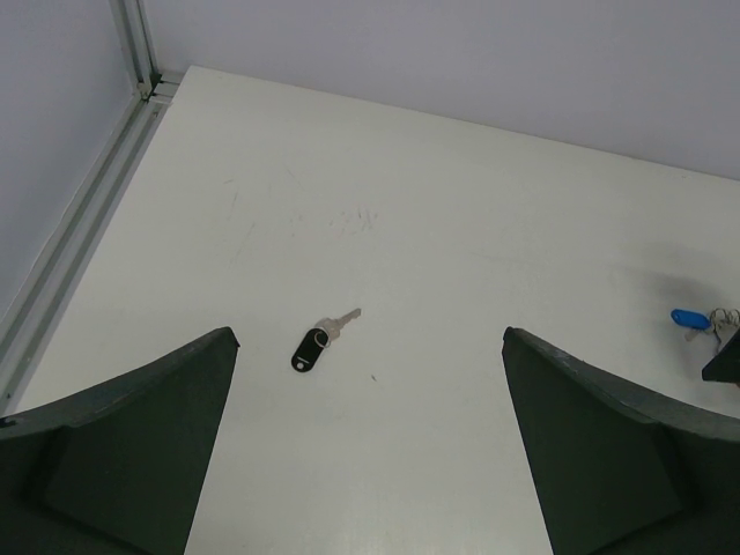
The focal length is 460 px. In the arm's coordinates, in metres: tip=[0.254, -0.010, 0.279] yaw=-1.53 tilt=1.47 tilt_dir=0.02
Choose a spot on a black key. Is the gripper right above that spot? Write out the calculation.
Black key: at (310, 348)
Where the gripper would land: (313, 485)
Offset right in the picture ~ -0.012 m
Offset up in the picture ~ 0.121 m
Picture right, in the arm's axes = (cos(yaw), sin(yaw)) = (cos(-1.53), sin(-1.53)) = (0.041, -0.999)
Picture up, in the arm's axes = (-sin(yaw), cos(yaw)) = (0.999, 0.041)
Move = offset right * picture right + offset up * picture up = -0.012 * (0.041, -0.999) + 0.121 * (0.999, 0.041) = (0.120, 0.017) m
Target = tip + move = (0.254, -0.010) + (0.120, 0.017) = (0.374, 0.007) m
Length of the move = sqrt(0.120**2 + 0.017**2) = 0.121 m
Lined up (within 0.02 m)? 0.121 >= 0.02, so no
